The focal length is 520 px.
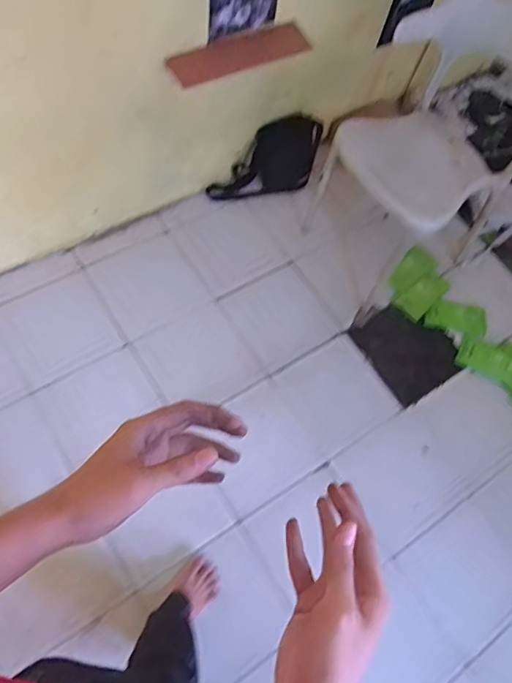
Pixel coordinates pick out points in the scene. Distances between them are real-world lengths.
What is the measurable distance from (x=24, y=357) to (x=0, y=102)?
2.194ft

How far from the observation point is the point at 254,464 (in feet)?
4.72

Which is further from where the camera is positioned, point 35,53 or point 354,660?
point 35,53

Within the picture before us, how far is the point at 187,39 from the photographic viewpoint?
1254 mm

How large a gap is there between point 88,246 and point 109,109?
0.49 meters

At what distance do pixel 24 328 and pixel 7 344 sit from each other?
0.209 ft

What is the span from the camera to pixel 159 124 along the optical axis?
139.3 centimetres

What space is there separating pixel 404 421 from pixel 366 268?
511mm

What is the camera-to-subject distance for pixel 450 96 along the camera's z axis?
205.4 cm

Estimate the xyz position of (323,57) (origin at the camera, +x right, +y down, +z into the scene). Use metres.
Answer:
(0.205, -0.862, 1.593)

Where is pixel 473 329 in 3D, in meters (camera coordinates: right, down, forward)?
(0.692, -0.038, 1.669)

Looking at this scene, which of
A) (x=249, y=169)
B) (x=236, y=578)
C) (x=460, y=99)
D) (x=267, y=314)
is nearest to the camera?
(x=236, y=578)

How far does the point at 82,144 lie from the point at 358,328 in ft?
3.05

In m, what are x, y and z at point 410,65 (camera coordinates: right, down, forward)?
(0.549, -0.980, 1.863)

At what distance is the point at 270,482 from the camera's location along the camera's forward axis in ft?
4.65

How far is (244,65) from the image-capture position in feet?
4.54

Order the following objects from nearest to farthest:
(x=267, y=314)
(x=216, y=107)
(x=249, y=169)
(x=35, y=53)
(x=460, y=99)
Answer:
(x=35, y=53) < (x=216, y=107) < (x=267, y=314) < (x=249, y=169) < (x=460, y=99)

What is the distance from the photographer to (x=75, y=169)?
1403 mm

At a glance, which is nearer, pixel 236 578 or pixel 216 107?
pixel 236 578

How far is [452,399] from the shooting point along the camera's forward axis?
1.57 metres

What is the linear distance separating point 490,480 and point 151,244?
123.6 centimetres

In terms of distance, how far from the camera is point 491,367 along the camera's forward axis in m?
1.61

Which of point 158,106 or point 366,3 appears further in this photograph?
point 366,3
